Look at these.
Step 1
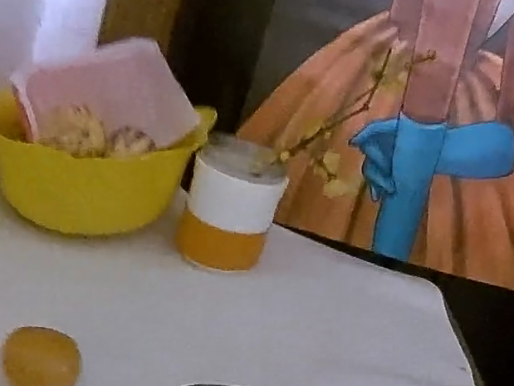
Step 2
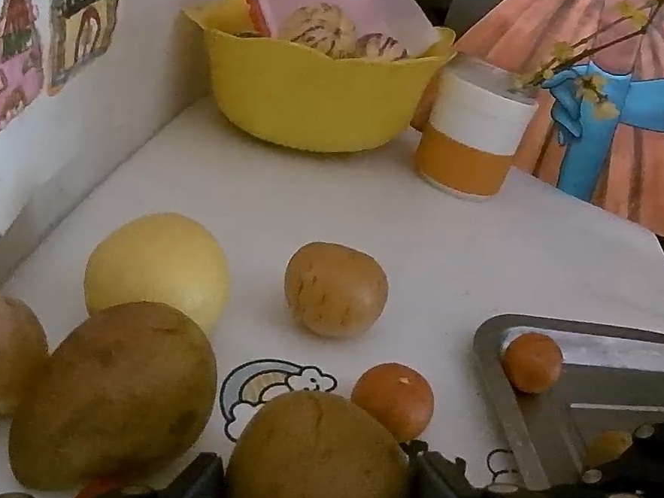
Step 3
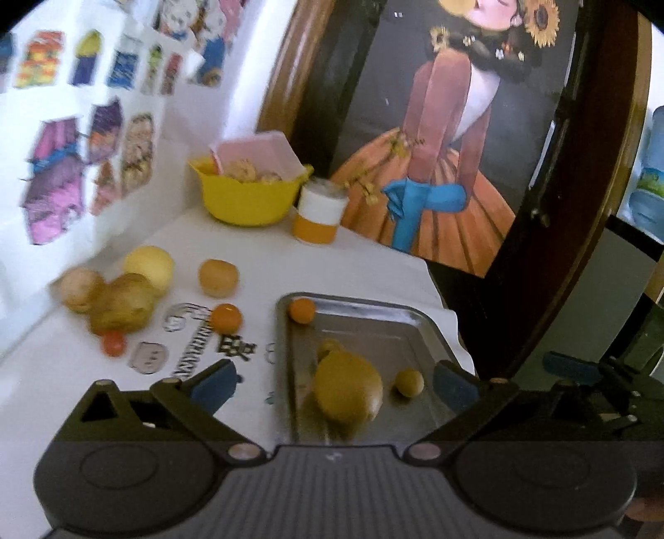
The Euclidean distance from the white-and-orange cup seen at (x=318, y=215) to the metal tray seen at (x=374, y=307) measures 20 centimeters.
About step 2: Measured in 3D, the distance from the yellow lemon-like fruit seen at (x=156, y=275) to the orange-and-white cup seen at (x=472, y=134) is 30 centimeters.
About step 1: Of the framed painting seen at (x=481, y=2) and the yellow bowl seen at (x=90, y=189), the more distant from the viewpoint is the framed painting.
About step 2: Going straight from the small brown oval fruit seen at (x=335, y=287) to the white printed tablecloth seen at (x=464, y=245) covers 16 centimeters.
